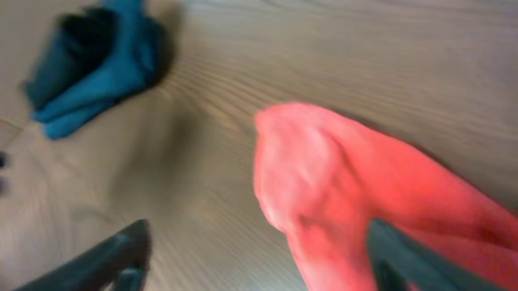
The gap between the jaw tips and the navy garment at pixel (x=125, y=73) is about 43cm.
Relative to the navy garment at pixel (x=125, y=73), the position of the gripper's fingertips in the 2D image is lower.
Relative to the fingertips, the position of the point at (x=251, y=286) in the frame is lower.
